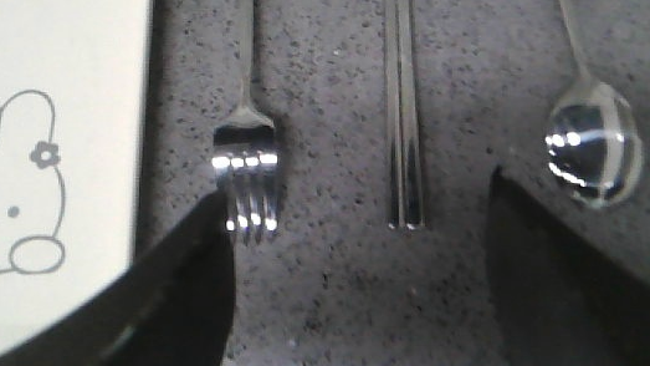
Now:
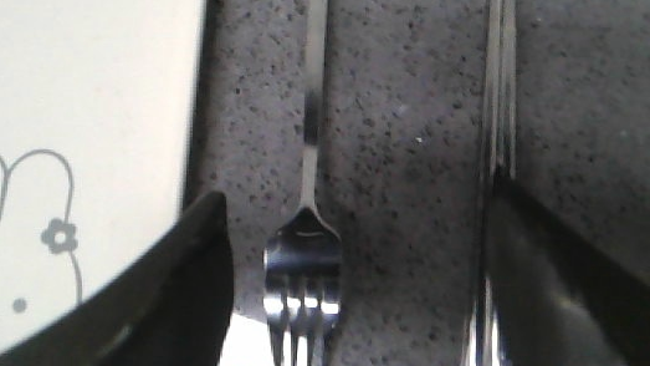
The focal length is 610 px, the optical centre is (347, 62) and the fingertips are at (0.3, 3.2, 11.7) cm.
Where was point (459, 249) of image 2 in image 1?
[375, 132]
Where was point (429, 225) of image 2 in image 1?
[349, 116]
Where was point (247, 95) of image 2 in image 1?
[195, 34]
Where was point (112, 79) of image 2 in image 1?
[83, 31]
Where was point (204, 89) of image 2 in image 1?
[159, 32]
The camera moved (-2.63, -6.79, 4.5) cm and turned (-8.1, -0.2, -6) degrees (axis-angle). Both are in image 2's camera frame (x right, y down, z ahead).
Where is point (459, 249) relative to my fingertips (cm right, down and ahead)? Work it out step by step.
Same point in image 1: (375, 132)
Lens distortion: small
Corrected for the turn = (375, 132) rotated by (8.1, 0.2, 6) degrees = (374, 48)
Parallax in y = 48 − 249 = -201 px
Pixels from centre = 48 − 62 = -14 px
Depth = (focal length × move down − pixels from centre × move ahead) / parallax = (610 × (-6.79) − (-14) × 4.5) / (-201) = (-4141.9 − (-63)) / (-201) = -4078.9 / (-201) = 20.3 cm
Right of the camera = (x − centre x) × depth / focal length = (459 − 347) × 20.3 / 610 = 3.7 cm
Down from the camera = (y − centre y) × depth / focal length = (249 − 62) × 20.3 / 610 = 6.2 cm
From the fingertips = (right, down, depth) − fingertips = (3.7, 6.2, 20.3) − (0.3, 3.2, 11.7) = (3.4, 3.0, 8.6) cm
Between the fingers? no
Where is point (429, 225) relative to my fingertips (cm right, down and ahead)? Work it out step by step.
Same point in image 1: (349, 116)
Lens distortion: small
Corrected for the turn = (349, 116) rotated by (8.1, 0.2, 6) degrees = (350, 30)
Parallax in y = 30 − 225 = -195 px
Pixels from centre = 30 − 62 = -32 px
Depth = (focal length × move down − pixels from centre × move ahead) / parallax = (610 × (-6.79) − (-32) × 4.5) / (-195) = (-4141.9 − (-144)) / (-195) = -3997.9 / (-195) = 20.5 cm
Right of the camera = (x − centre x) × depth / focal length = (429 − 347) × 20.5 / 610 = 2.8 cm
Down from the camera = (y − centre y) × depth / focal length = (225 − 62) × 20.5 / 610 = 5.5 cm
From the fingertips = (right, down, depth) − fingertips = (2.8, 5.5, 20.5) − (0.3, 3.2, 11.7) = (2.5, 2.3, 8.8) cm
Between the fingers? no
